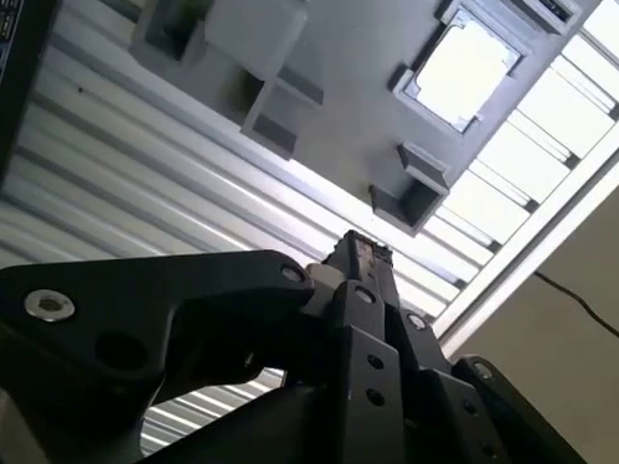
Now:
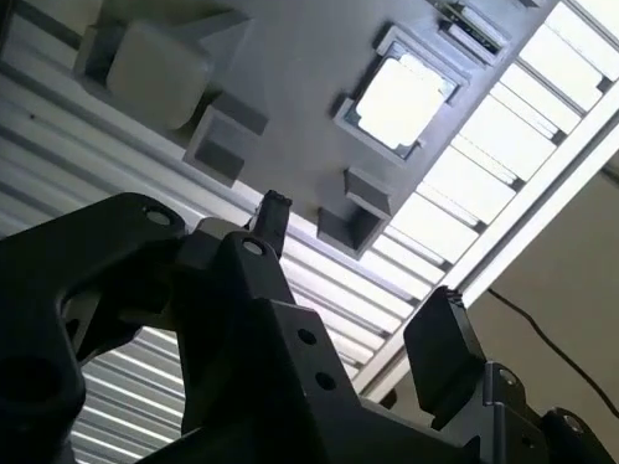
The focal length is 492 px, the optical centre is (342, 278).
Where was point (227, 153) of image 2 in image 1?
[281, 128]
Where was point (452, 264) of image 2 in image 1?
[501, 245]
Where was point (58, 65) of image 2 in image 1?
[113, 36]
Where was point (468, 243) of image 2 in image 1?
[518, 223]
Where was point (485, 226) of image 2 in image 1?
[537, 205]
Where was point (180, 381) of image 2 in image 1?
hidden
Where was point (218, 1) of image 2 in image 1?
out of view
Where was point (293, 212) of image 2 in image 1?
[343, 190]
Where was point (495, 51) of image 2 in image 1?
[565, 18]
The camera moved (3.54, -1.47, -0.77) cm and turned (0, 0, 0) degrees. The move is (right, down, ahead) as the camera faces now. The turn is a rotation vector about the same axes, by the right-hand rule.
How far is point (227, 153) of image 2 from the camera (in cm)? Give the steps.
Match in image 1: (281, 128)
Lens distortion: small
Corrected for the turn = (281, 128) rotated by (0, 0, 0) degrees = (281, 128)
Shift in x = 281 − 227 = 54 px
Pixels from centre = 281 − 342 = -61 px
Depth = (focal length × move right − pixels from centre × move ahead) ÷ shift = (492 × 3.54 − (-61) × (-0.77)) ÷ 54 = (1741.68 − 46.97) ÷ 54 = 1694.71 ÷ 54 = 31.4 cm
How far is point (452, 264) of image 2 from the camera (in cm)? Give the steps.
Match in image 1: (501, 245)
Lens distortion: small
Corrected for the turn = (501, 245) rotated by (0, 0, 0) degrees = (501, 245)
Shift in x = 501 − 452 = 49 px
Pixels from centre = 501 − 342 = 159 px
Depth = (focal length × move right − pixels from centre × move ahead) ÷ shift = (492 × 3.54 − 159 × (-0.77)) ÷ 49 = (1741.68 − (-122.43)) ÷ 49 = 1864.11 ÷ 49 = 38.0 cm
